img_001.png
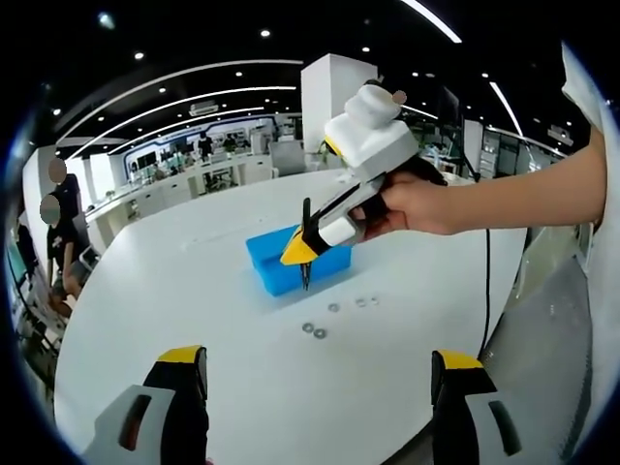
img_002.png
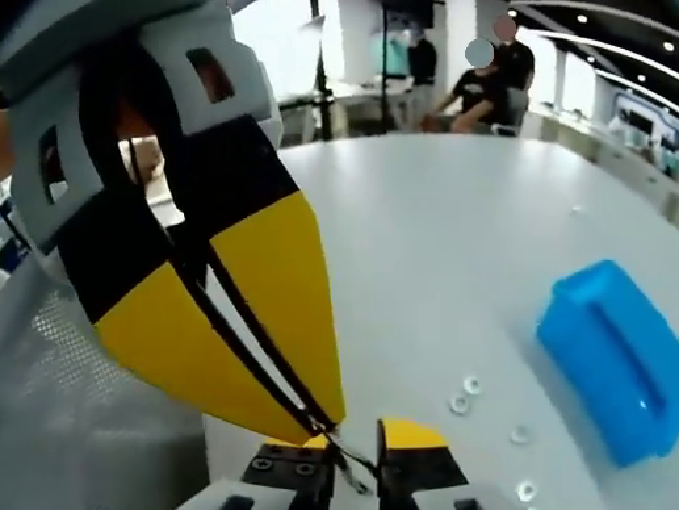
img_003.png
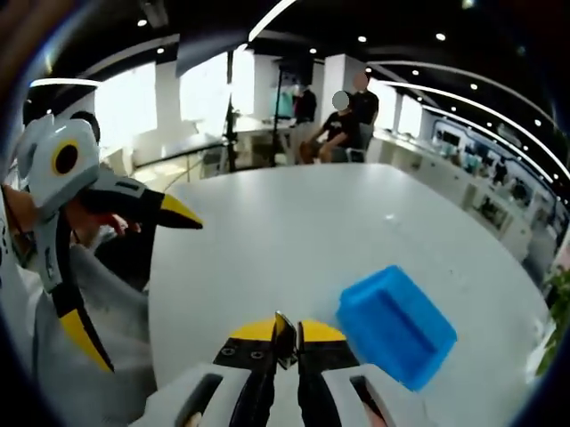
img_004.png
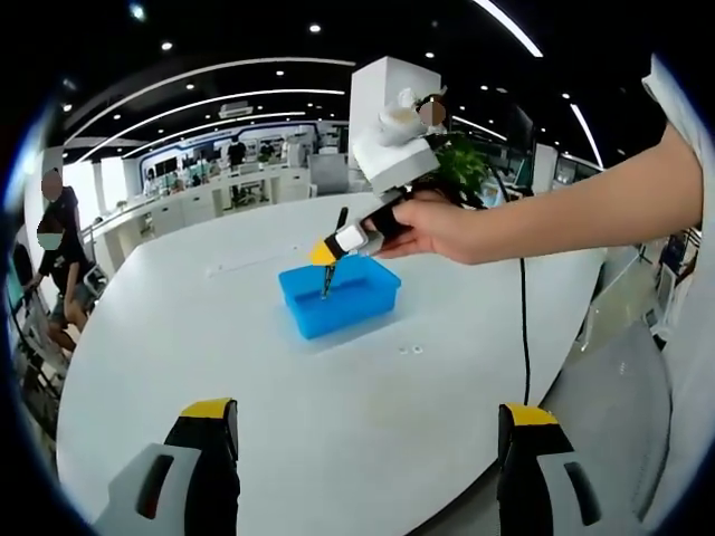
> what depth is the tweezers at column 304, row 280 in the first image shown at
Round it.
Its depth is about 25cm.
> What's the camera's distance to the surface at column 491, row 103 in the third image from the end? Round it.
Approximately 152cm.
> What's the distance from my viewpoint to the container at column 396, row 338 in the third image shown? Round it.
I'd estimate 21cm.
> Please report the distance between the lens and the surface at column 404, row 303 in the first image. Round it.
The camera is 29cm from the surface at column 404, row 303 in the first image.
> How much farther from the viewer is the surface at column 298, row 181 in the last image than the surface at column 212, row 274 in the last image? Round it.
About 185cm further away.
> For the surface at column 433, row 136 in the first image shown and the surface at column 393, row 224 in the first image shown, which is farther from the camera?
Farther: the surface at column 433, row 136 in the first image shown
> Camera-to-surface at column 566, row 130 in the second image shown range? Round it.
About 198cm from the camera.
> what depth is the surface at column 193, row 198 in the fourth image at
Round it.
Roughly 172cm from the viewpoint.
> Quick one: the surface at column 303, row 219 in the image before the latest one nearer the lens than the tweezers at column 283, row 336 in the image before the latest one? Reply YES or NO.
NO
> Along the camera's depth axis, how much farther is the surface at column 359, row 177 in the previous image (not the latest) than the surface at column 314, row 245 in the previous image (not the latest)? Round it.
By about 35cm.
